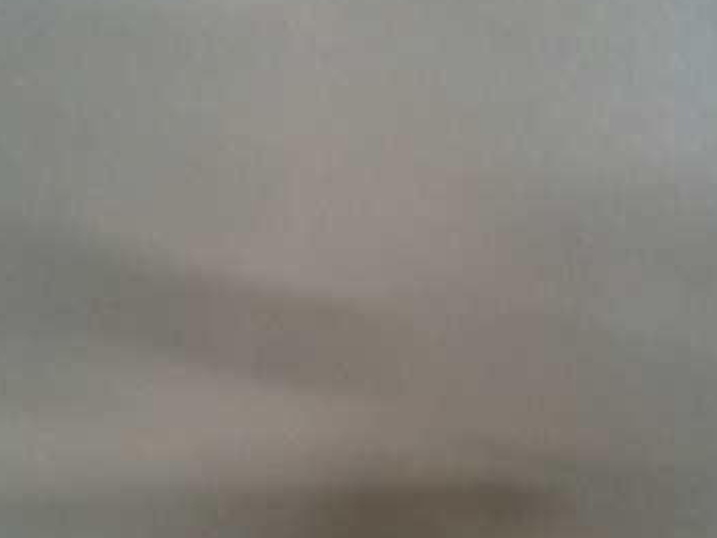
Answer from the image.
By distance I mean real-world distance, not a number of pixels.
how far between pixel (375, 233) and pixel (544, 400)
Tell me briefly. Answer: The distance is about 8.3 centimetres.
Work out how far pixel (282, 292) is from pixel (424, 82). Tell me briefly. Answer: My estimate is 8.3 centimetres.
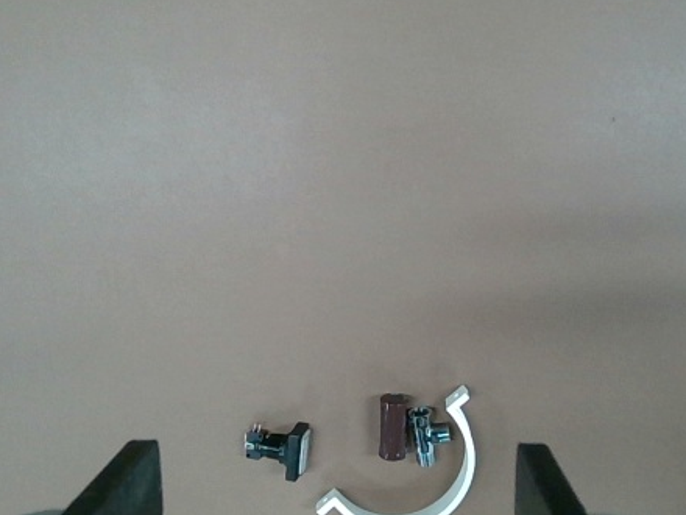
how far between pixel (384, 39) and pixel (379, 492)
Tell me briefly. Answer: The distance is about 46.1 centimetres.
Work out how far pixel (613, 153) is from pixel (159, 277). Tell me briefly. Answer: My estimate is 46.8 centimetres.
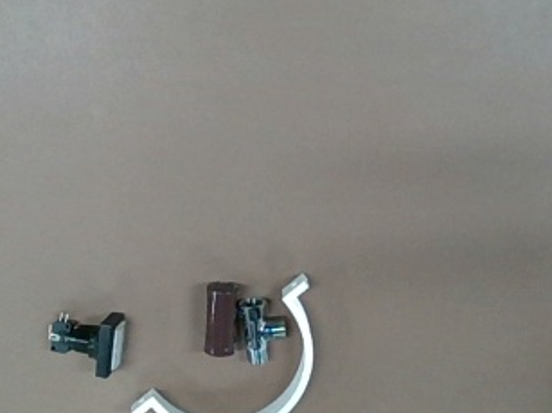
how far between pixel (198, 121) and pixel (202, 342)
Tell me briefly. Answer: The distance is about 20.1 centimetres.
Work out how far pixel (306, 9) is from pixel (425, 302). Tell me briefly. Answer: My estimate is 28.4 centimetres.
